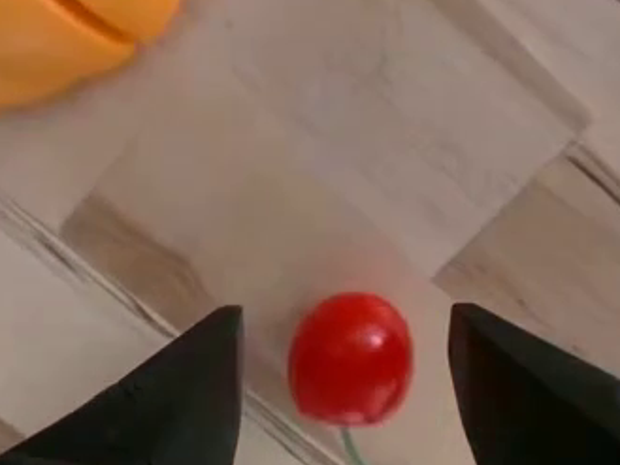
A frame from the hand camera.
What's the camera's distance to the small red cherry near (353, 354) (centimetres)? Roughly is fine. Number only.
11
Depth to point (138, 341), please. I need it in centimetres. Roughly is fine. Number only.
13
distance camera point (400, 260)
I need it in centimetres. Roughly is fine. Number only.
12
